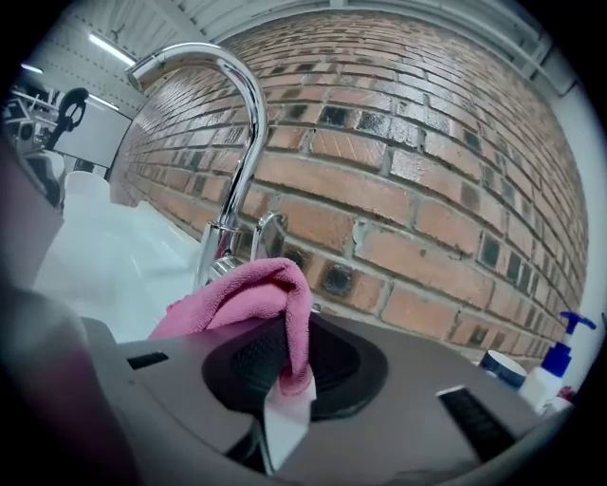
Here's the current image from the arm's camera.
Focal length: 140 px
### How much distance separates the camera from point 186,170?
Roughly 28.8 centimeters.

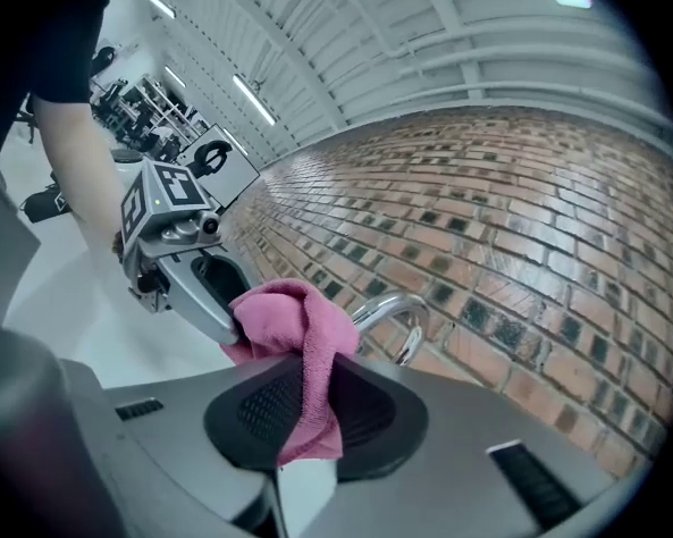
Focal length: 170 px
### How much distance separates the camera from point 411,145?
Roughly 69.7 centimeters.

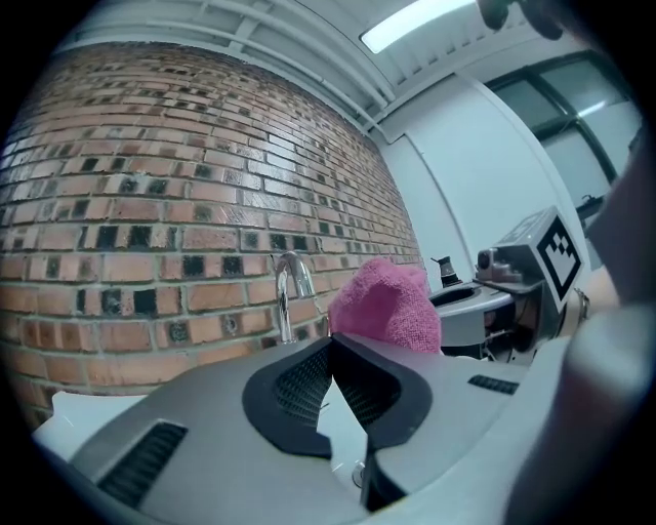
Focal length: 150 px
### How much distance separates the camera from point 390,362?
Roughly 6.6 centimeters.

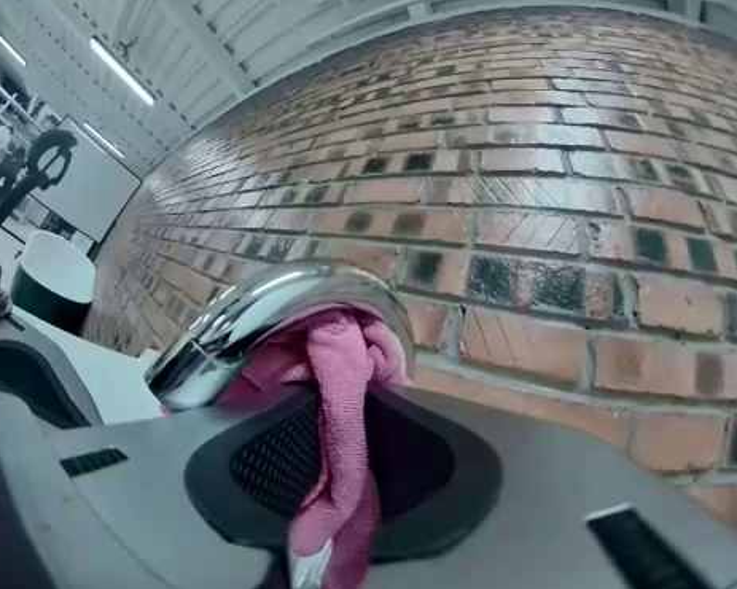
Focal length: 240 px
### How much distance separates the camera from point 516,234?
Roughly 23.7 centimeters.

